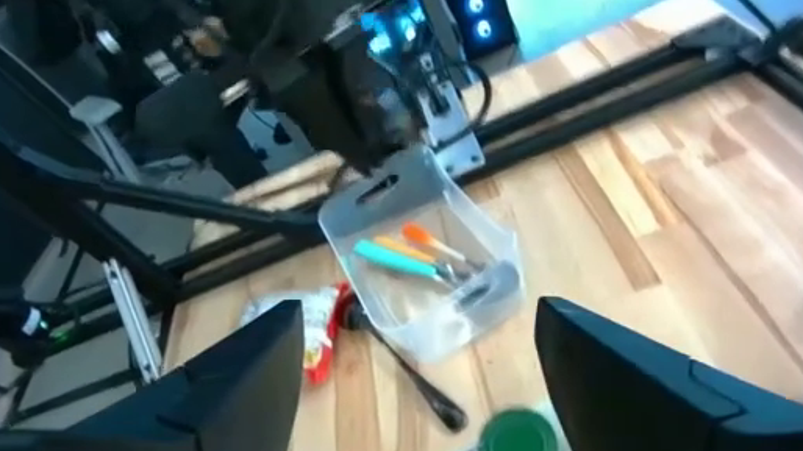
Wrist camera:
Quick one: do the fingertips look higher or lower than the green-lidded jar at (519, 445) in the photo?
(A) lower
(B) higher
(B)
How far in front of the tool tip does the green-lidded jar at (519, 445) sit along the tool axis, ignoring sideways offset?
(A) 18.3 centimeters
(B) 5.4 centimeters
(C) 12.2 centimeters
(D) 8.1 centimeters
(C)
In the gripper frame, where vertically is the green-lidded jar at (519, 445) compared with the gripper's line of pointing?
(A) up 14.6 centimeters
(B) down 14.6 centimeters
(B)
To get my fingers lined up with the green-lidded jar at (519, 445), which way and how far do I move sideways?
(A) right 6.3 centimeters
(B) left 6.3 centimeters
(A)
